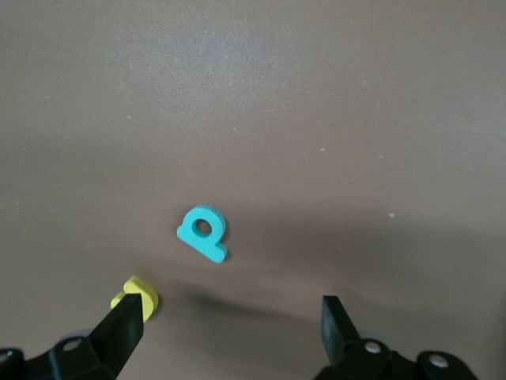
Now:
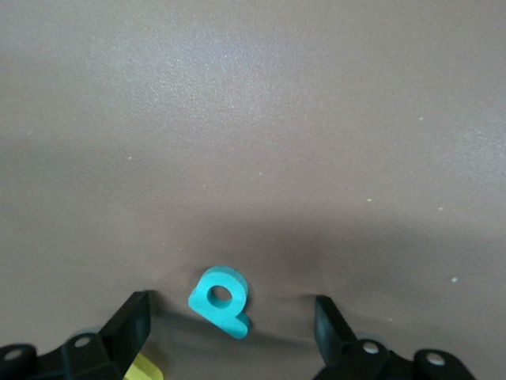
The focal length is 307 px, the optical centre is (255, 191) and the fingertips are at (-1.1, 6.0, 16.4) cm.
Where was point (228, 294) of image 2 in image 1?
[210, 228]
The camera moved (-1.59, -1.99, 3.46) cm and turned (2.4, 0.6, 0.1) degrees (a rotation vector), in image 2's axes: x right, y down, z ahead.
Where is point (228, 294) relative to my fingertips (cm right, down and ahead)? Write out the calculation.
Match in image 1: (210, 228)
Lens distortion: small
Corrected for the turn = (210, 228) rotated by (-2.4, -0.6, -0.1) degrees = (207, 241)
Shift in y = 241 - 294 = -53 px
Pixels from centre = 241 - 191 = 50 px
Depth = (focal length * move down - pixels from centre * move ahead) / shift = (307 * (-1.99) - 50 * 3.46) / (-53) = (-610.93 - 173) / (-53) = -783.93 / (-53) = 14.8 cm
Right of the camera = (x - centre x) * depth / focal length = (228 - 255) * 14.8 / 307 = -1.3 cm
Down from the camera = (y - centre y) * depth / focal length = (294 - 191) * 14.8 / 307 = 5.0 cm
From the fingertips = (right, down, depth) - fingertips = (-1.3, 5.0, 14.8) - (-1.1, 6.0, 16.4) = (-0.2, -1.0, -1.6) cm
Is that point where the fingertips would close? maybe
